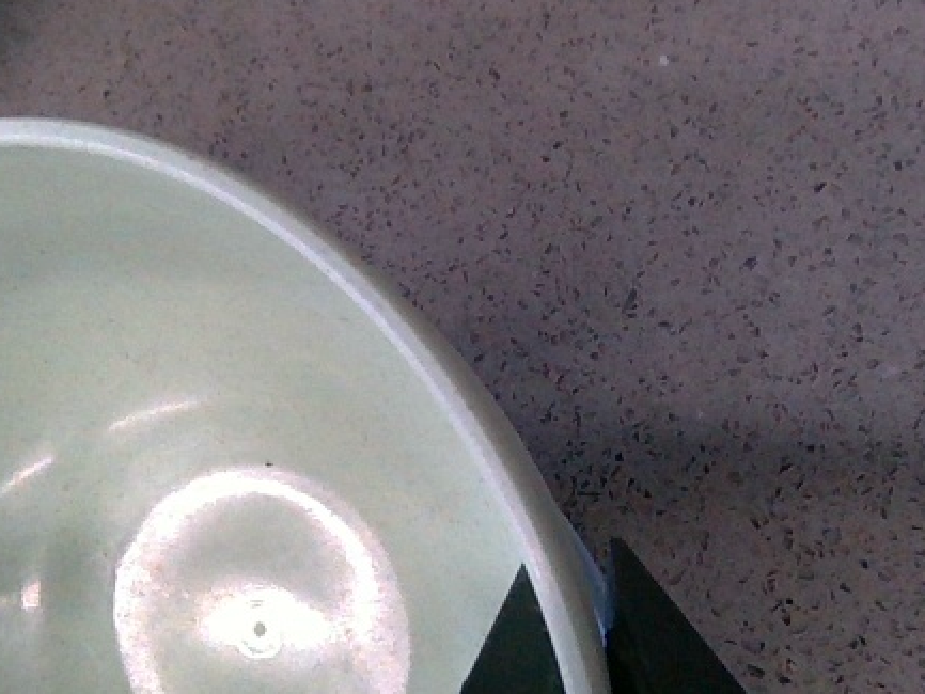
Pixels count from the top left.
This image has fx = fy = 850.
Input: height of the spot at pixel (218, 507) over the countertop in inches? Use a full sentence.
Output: Relative to the countertop, the height of the spot at pixel (218, 507) is 2.2 in.
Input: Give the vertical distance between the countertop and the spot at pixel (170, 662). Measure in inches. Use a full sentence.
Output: The spot at pixel (170, 662) is 2.0 in above the countertop.
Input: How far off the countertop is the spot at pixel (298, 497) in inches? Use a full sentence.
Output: Measured up from the countertop, the spot at pixel (298, 497) is at 2.2 in.
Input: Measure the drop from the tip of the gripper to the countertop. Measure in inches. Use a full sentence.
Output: To bring its tips level with the countertop, the hand must descend 3.5 in.
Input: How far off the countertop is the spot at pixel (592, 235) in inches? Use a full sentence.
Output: Relative to the countertop, the height of the spot at pixel (592, 235) is 0.0 in.
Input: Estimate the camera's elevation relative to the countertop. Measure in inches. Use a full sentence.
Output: The camera is 7.5 in above the countertop.
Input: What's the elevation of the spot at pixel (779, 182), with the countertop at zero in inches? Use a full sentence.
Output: The spot at pixel (779, 182) is 0.0 in above the countertop.
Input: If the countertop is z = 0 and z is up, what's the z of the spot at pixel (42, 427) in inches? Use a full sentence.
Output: Relative to the countertop, the height of the spot at pixel (42, 427) is 2.9 in.
